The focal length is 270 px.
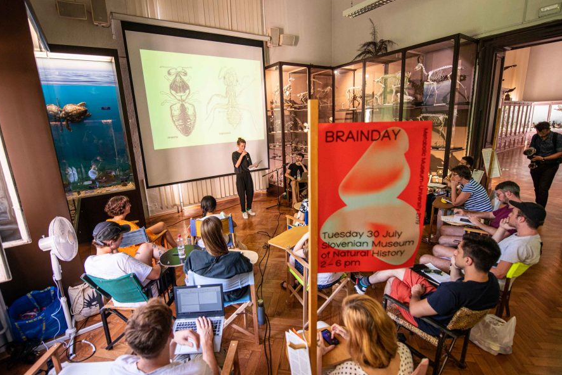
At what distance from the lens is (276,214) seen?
5637 mm

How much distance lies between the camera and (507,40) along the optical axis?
4568 millimetres

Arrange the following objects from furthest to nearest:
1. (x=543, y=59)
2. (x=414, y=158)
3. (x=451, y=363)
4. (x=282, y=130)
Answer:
(x=543, y=59), (x=282, y=130), (x=451, y=363), (x=414, y=158)

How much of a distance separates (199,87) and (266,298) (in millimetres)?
3999

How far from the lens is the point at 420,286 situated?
214 centimetres

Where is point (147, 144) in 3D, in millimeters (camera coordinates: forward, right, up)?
(4712, -2381, 770)

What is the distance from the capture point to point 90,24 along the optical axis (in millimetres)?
4435

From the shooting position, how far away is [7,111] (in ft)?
7.94

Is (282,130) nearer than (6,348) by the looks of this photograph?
No

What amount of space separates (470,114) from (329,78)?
3.16m

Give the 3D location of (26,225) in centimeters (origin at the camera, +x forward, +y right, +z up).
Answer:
(214, -209, -31)

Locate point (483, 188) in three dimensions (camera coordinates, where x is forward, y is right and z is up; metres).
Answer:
(3.63, 2.60, -0.01)

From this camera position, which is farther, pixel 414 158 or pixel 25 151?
pixel 25 151

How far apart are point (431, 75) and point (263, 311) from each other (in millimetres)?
5029

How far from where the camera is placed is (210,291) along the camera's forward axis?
1.81 m

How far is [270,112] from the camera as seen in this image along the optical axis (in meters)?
6.48

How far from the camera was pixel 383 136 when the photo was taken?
114 cm

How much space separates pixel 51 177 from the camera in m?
2.67

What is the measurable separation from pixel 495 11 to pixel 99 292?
6771 millimetres

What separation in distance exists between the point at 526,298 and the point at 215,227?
3.29 m

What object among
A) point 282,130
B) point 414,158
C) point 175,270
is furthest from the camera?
point 282,130

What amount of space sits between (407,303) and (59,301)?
3.22 m
